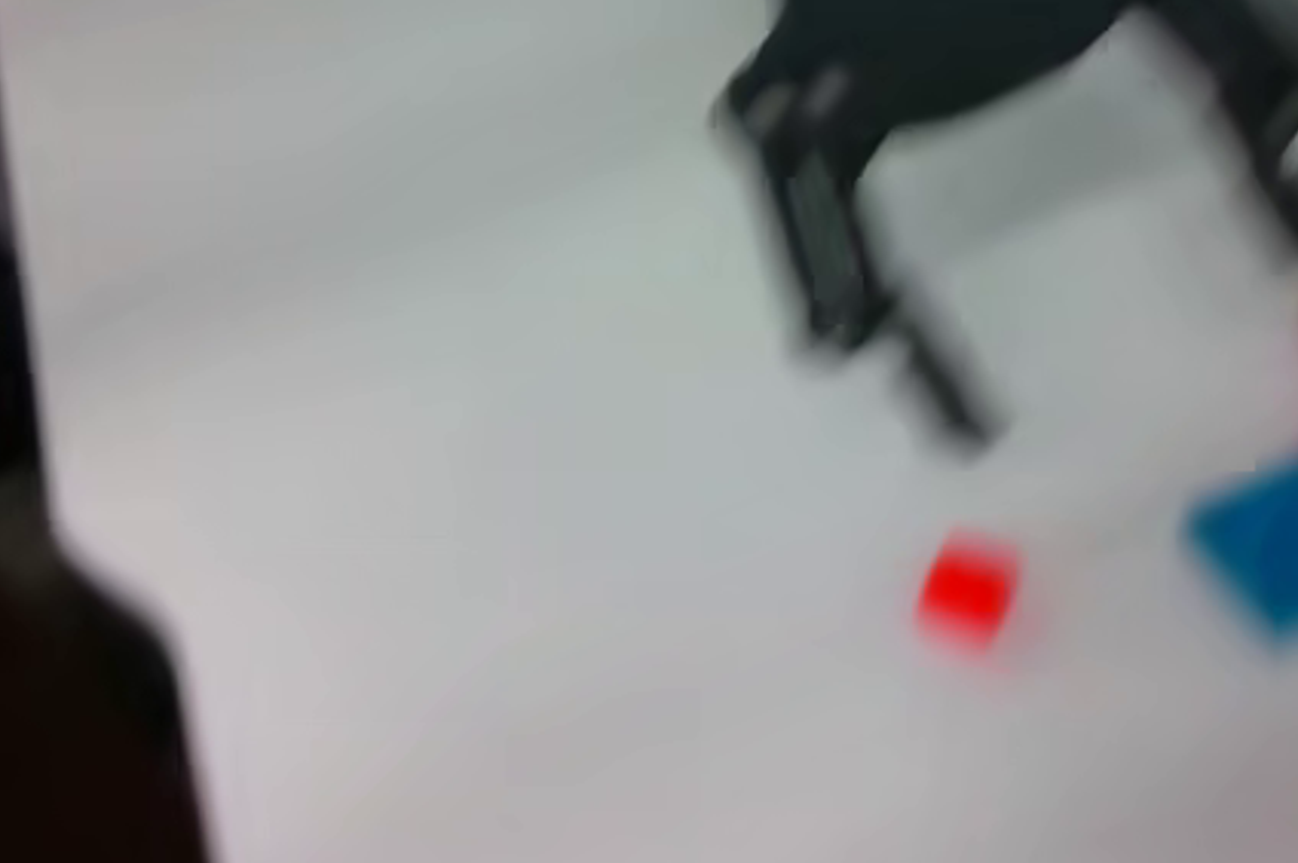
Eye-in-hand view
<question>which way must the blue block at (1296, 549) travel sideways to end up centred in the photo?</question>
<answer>Left</answer>
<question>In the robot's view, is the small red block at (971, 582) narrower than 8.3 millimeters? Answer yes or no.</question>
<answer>No</answer>
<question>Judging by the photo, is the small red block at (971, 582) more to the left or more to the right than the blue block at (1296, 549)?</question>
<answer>Left</answer>
